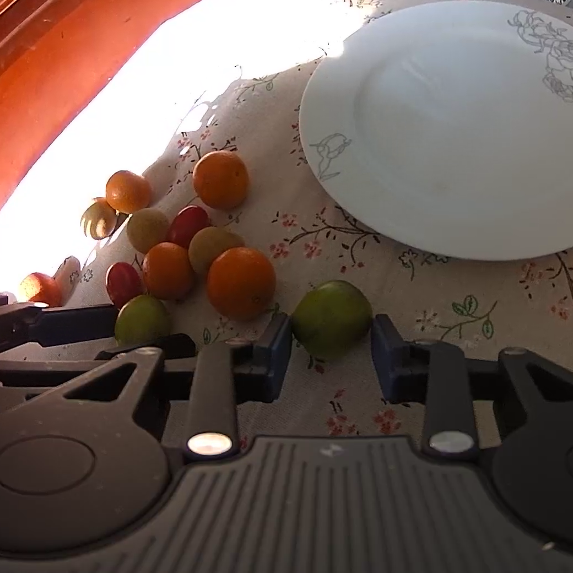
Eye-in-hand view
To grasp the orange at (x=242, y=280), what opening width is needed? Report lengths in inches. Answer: Around 1.2 inches across.
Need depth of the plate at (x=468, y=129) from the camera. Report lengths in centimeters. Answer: Depth: 21.5 centimeters.
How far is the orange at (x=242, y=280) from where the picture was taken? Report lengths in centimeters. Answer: Depth: 17.5 centimeters.
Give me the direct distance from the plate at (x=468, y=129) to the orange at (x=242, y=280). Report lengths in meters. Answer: Just about 0.145 meters.
